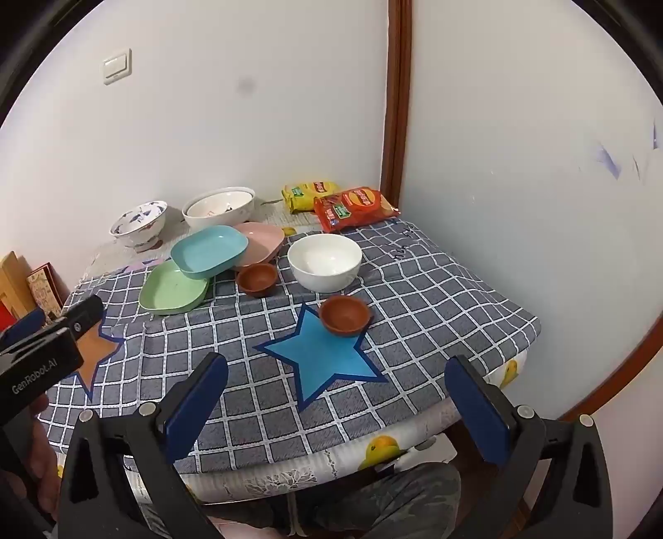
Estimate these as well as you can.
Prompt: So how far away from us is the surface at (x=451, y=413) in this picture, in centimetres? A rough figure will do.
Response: 27 centimetres

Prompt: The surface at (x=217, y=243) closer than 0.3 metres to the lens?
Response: no

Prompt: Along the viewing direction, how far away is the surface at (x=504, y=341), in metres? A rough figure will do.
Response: 0.33 metres

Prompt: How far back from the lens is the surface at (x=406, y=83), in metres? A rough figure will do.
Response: 0.57 metres

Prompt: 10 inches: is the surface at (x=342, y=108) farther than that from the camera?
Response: yes

